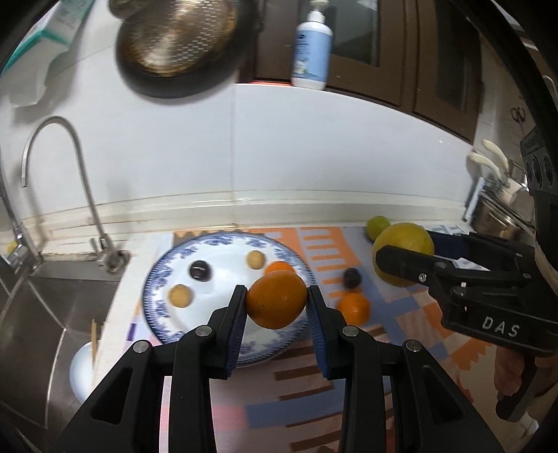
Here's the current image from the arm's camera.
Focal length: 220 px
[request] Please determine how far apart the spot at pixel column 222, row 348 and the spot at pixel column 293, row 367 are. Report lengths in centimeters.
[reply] ~14.7 centimeters
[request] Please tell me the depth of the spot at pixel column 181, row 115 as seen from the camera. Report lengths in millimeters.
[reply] ~269 millimeters
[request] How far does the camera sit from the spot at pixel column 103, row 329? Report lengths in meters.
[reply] ~0.183 meters
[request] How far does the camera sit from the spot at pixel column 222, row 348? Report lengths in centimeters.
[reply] ~7.2 centimeters
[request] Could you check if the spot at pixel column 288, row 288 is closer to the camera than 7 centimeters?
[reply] nope
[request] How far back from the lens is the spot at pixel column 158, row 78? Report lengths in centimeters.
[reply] ~20.1 centimeters
